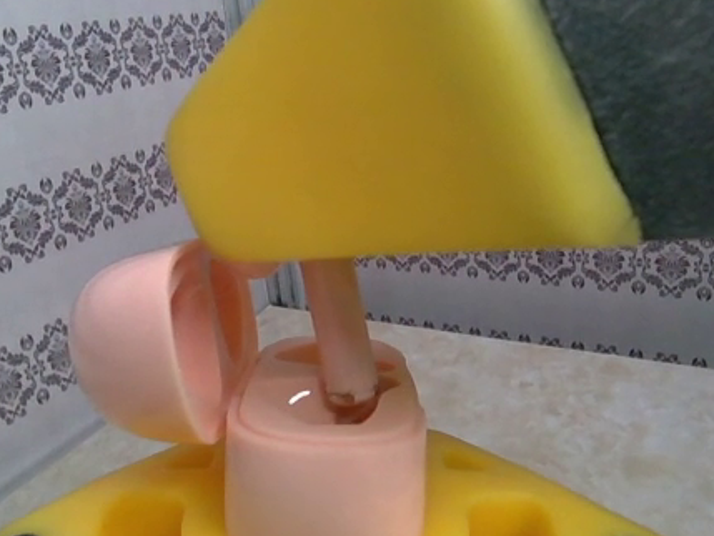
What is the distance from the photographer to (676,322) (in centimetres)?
68.8

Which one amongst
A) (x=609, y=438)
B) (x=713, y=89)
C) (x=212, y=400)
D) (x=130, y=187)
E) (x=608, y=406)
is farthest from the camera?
(x=130, y=187)

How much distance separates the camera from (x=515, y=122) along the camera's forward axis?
0.044 m

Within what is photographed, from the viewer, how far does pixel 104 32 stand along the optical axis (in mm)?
624

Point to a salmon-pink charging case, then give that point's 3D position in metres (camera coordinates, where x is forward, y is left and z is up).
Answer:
[325, 490], at (0.058, 0.003, -0.019)

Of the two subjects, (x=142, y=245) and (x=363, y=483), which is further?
(x=142, y=245)

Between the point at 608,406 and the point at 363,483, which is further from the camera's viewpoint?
the point at 608,406

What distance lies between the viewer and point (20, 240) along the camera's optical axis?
0.568 meters

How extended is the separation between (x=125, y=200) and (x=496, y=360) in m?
0.414

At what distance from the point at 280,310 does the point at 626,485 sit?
0.469 meters

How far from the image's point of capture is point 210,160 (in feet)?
0.197

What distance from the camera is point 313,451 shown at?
5.8 cm

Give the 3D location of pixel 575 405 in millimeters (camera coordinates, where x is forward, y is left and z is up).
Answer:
(589, -190, -119)

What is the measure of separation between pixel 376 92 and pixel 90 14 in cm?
65.9

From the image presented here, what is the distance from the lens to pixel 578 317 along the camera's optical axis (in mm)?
736

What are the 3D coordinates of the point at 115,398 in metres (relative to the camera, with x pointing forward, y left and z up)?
(0.066, 0.024, -0.013)

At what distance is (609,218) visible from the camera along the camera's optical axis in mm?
45

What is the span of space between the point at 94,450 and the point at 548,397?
413 mm
